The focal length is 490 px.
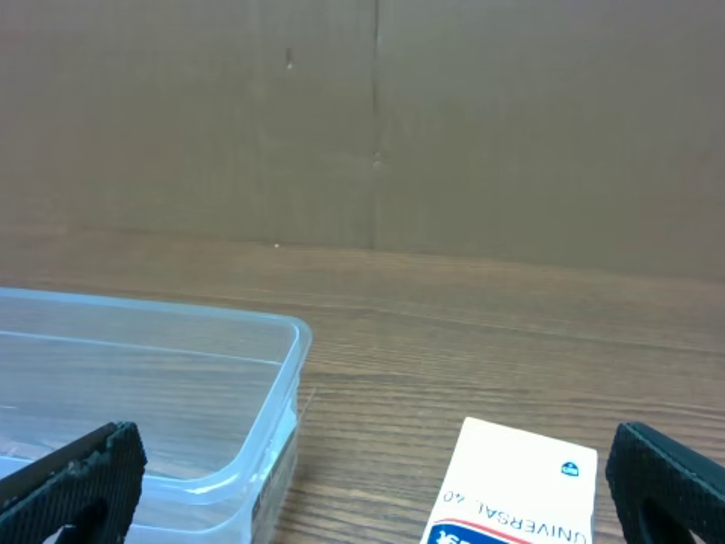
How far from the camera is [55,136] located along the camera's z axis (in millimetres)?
655

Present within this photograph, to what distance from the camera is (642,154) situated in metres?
0.533

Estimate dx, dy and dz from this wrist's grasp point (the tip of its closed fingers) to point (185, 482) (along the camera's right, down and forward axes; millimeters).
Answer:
(-72, 50, 101)

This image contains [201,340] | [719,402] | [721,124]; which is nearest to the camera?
[201,340]

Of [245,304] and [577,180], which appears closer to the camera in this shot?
[245,304]

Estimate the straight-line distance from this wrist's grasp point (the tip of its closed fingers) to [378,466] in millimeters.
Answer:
248

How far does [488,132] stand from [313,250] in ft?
0.860

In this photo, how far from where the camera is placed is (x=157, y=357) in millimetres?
327

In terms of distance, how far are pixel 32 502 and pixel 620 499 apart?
97mm

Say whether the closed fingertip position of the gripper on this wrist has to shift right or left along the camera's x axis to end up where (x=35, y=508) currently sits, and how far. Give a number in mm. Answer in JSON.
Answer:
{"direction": "left", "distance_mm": 47}

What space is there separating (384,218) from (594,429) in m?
0.354

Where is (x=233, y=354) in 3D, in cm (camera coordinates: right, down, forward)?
(-8.3, 5.3, 31.7)

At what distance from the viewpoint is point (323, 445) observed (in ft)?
1.117

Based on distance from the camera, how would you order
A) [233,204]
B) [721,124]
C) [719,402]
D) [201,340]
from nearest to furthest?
1. [201,340]
2. [719,402]
3. [721,124]
4. [233,204]

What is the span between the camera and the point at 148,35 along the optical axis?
0.574 metres

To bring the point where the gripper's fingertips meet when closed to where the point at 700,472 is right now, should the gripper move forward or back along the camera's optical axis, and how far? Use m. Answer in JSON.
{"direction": "back", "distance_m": 0.026}

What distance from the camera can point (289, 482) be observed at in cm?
30.0

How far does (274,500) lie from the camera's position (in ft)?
0.863

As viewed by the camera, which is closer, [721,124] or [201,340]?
[201,340]

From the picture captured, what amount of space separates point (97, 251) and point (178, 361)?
390 millimetres

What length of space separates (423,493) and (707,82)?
1.623 ft

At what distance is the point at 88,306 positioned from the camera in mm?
315

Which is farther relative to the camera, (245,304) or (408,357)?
(245,304)

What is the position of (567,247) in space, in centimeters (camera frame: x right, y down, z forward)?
(25.1, -3.0, 59.5)

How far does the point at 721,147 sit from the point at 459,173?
277 millimetres

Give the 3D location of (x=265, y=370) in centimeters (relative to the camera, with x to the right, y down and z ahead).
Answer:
(-6.3, 6.4, 31.6)

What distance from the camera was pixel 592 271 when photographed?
59.5cm
